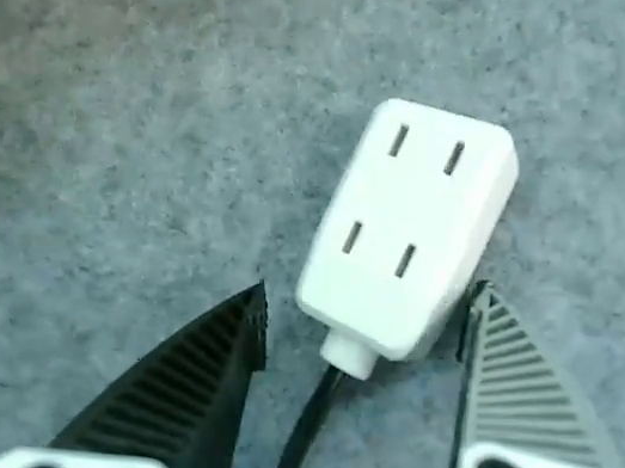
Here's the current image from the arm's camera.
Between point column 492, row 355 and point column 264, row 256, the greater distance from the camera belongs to point column 264, row 256.
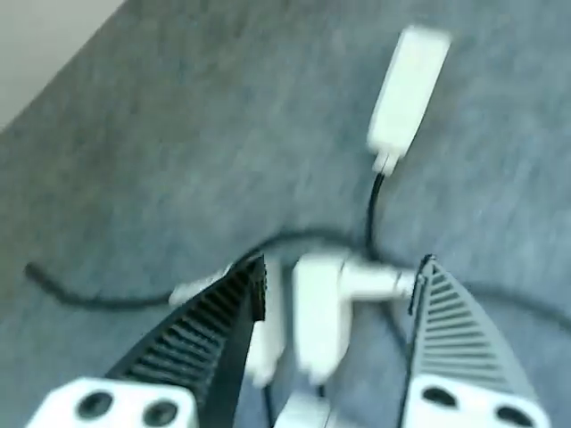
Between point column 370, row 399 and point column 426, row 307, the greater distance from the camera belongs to point column 370, row 399.
